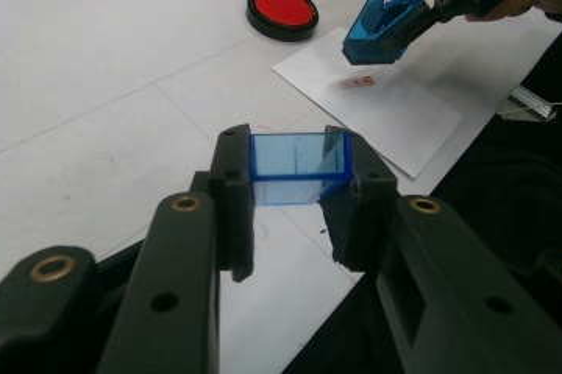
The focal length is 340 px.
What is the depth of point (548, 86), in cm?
111.1
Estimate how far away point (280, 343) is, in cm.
17.8
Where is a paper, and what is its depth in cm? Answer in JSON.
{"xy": [389, 109], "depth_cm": 28.9}
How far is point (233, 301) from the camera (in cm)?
18.4
